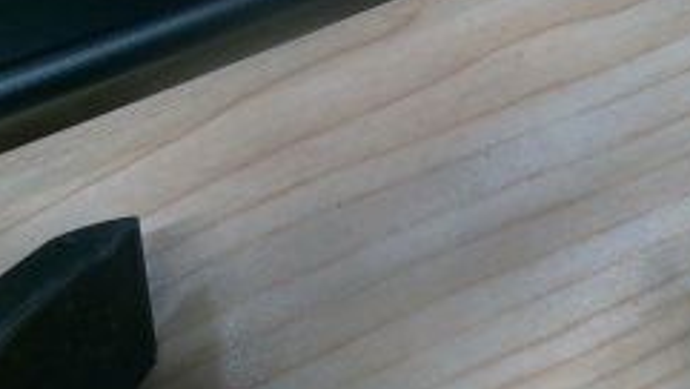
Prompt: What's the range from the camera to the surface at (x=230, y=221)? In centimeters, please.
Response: About 10.9 cm from the camera.

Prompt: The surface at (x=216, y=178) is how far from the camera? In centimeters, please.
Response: Somewhere near 11.3 cm.

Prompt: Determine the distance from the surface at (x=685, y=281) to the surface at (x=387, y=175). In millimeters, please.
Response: approx 54 mm

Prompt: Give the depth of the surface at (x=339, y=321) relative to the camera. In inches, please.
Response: 3.9 in from the camera.

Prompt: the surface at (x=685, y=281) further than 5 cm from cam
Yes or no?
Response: Yes.

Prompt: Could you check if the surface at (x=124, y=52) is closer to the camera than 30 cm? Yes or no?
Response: Yes.

